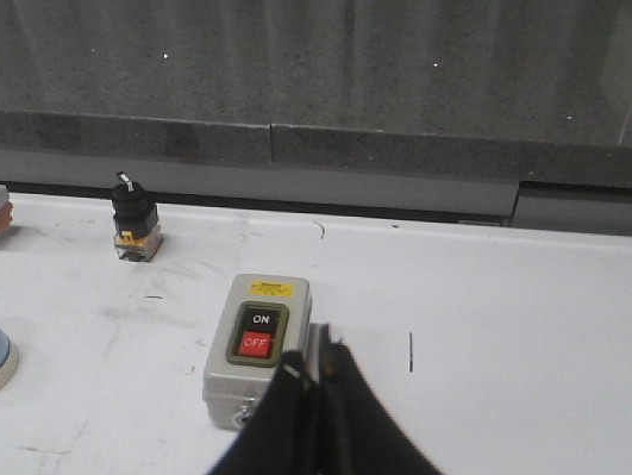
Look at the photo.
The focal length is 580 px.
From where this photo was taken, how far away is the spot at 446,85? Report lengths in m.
0.581 meters.

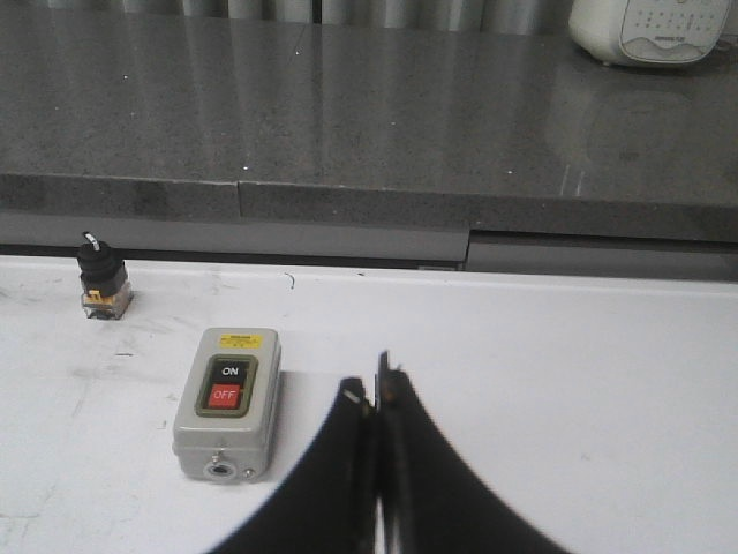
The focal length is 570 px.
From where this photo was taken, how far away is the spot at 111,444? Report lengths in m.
0.394 meters.

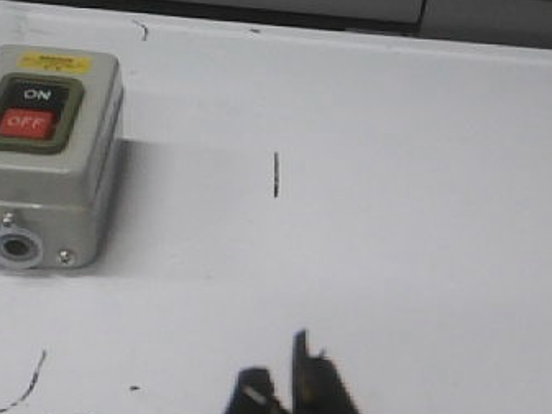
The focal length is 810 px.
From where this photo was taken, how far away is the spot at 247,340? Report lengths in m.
0.307 meters.

